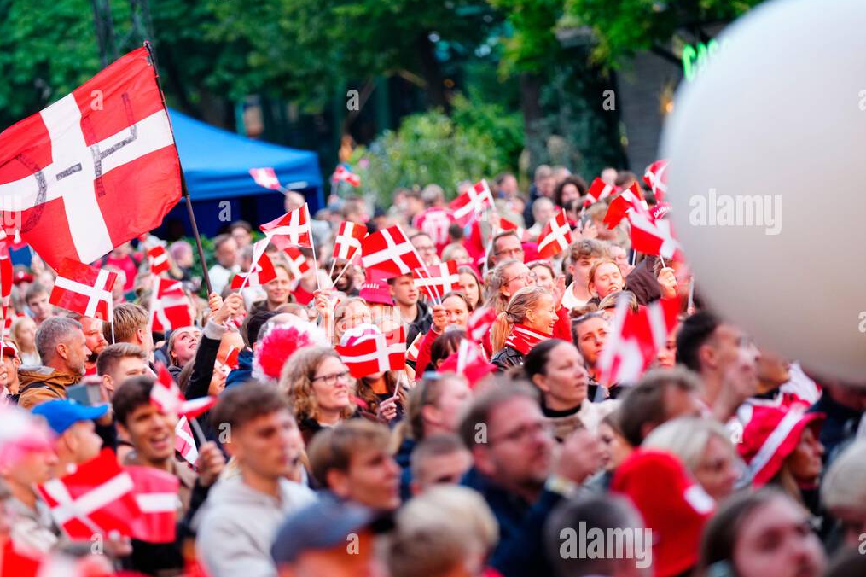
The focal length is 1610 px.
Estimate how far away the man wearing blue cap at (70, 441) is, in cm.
627.0
